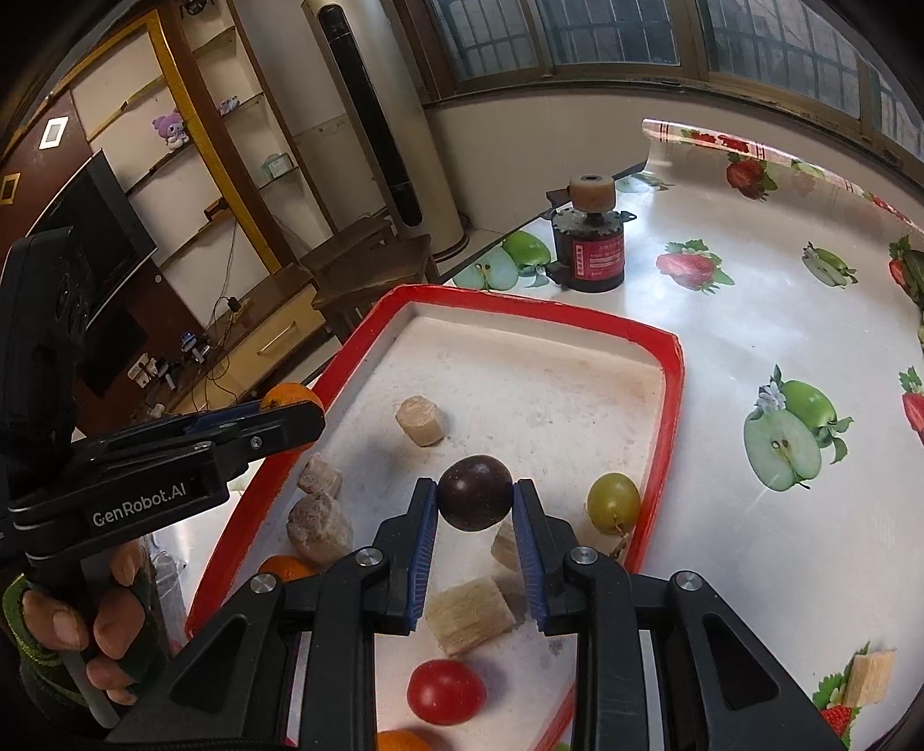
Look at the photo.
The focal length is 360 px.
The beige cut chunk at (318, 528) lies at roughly 15.9 centimeters from the camera.
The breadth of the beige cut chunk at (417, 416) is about 2.1 centimeters.
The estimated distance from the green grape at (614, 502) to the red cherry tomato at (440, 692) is 10.8 centimeters.
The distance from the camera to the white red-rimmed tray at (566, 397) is 20.3 centimeters.
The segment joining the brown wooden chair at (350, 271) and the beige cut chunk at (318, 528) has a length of 107.7 centimeters.
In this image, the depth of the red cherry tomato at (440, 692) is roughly 10.2 centimeters.
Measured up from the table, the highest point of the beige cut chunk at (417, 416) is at 2.7 centimeters.
